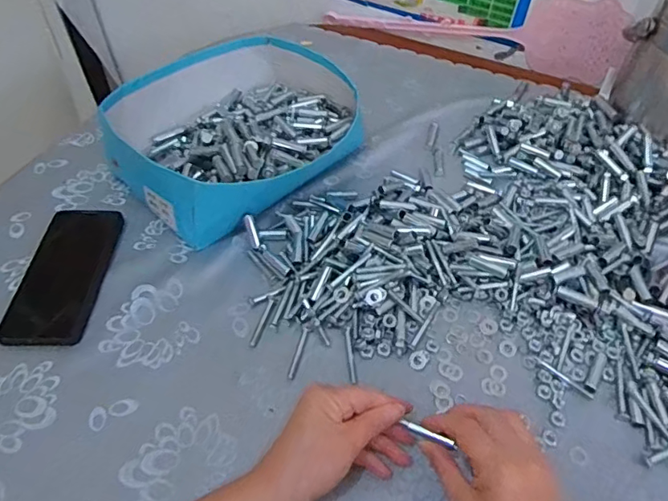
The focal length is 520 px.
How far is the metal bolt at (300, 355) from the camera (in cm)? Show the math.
Edge pixels: (307, 325), (290, 380)
True size ≈ 5.5 cm
Size in pixels = √((307 − 290)² + (380 − 325)²) = 58 px
Depth = focal length × true size / size in pixels = 520 × 5.5 / 58 = 49.3 cm
